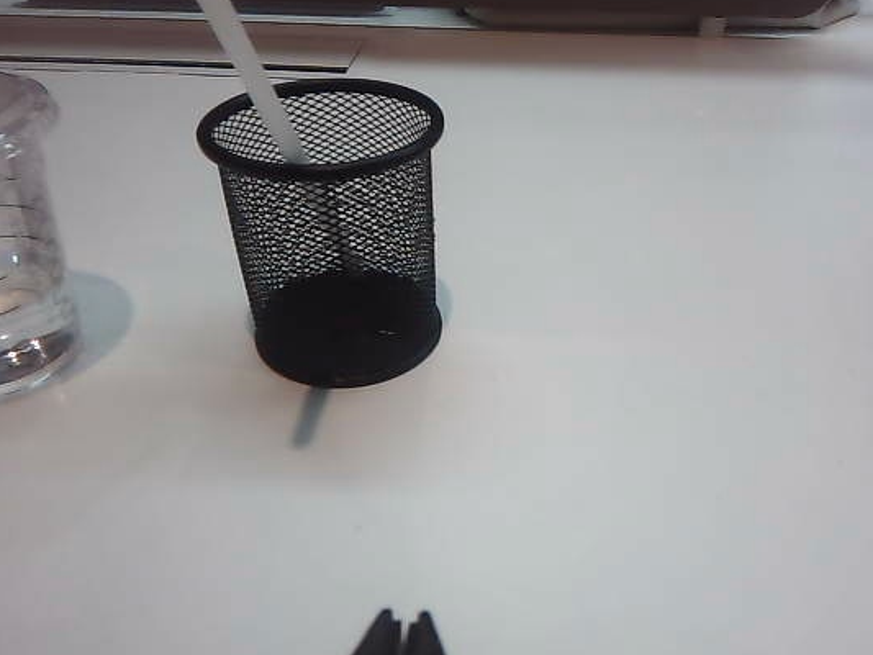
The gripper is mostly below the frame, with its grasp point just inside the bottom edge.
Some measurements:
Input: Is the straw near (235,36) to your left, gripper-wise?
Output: Yep
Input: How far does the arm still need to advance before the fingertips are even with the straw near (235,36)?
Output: 0.147 m
